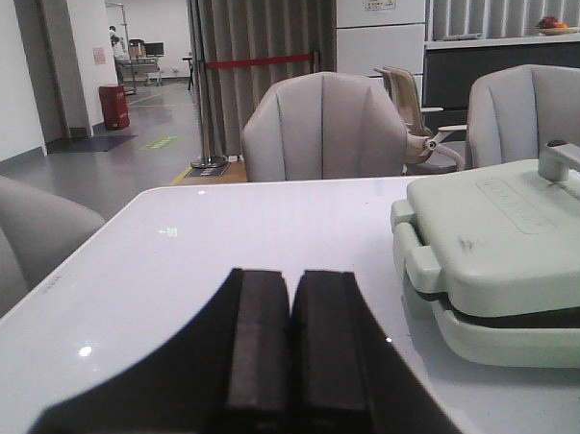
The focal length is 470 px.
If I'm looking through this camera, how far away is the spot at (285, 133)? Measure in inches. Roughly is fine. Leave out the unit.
59
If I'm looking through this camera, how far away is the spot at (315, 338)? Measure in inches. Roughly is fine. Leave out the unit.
3
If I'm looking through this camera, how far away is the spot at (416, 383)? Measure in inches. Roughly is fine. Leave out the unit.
3
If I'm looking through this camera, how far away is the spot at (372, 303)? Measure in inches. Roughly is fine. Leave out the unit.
20
